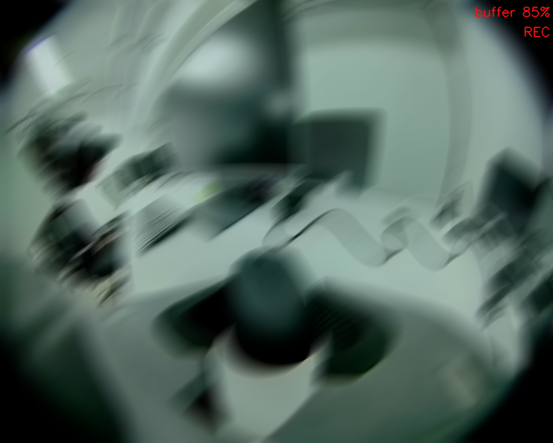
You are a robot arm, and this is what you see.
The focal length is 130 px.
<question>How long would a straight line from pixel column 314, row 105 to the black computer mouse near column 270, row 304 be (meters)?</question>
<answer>0.774</answer>
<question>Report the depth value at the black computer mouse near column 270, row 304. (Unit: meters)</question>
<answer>0.086</answer>
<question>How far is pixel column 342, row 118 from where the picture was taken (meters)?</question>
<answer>0.296</answer>
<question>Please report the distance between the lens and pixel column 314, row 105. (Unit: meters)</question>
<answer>0.505</answer>
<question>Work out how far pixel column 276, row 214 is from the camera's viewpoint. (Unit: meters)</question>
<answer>0.335</answer>
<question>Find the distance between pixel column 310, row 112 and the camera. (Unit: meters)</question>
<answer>0.528</answer>
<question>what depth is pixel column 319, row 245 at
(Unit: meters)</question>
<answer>0.225</answer>
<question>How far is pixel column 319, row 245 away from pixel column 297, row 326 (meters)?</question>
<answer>0.163</answer>
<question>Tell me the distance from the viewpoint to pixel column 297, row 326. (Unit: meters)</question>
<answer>0.079</answer>
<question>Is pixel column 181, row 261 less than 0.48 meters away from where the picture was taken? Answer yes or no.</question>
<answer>yes</answer>
